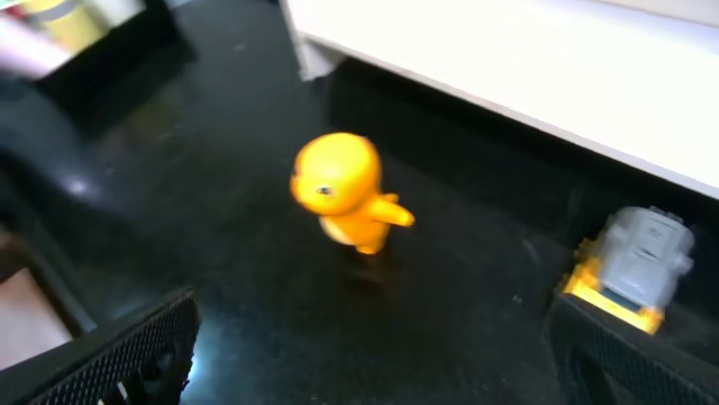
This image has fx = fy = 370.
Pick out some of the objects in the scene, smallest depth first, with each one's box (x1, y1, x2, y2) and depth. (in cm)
1. gray yellow toy vehicle: [564, 207, 694, 334], 26.3 cm
2. orange toy figurine: [291, 133, 415, 254], 26.9 cm
3. white shelf: [285, 0, 719, 199], 32.1 cm
4. yellow container: [21, 0, 103, 52], 58.4 cm

